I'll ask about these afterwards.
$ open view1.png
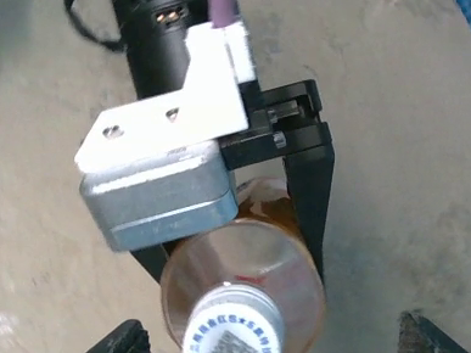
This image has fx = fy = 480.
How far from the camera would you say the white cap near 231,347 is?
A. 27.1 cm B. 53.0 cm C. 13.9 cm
C
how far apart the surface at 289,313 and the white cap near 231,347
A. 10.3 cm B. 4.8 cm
B
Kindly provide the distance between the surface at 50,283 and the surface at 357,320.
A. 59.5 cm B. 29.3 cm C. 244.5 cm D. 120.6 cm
B
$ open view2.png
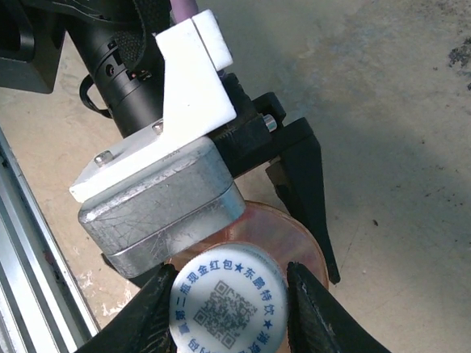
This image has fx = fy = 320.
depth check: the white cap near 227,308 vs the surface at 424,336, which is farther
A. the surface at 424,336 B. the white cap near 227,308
A
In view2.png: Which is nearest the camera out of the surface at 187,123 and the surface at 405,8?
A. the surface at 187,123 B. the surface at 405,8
A
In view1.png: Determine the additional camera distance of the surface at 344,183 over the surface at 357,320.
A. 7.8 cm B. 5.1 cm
A
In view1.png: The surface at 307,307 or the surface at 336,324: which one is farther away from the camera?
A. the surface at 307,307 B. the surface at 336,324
B
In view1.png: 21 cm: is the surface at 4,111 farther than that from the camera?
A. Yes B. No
A
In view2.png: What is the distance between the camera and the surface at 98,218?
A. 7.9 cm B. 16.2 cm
A
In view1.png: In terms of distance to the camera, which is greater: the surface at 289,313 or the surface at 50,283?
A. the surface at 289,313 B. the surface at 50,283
B
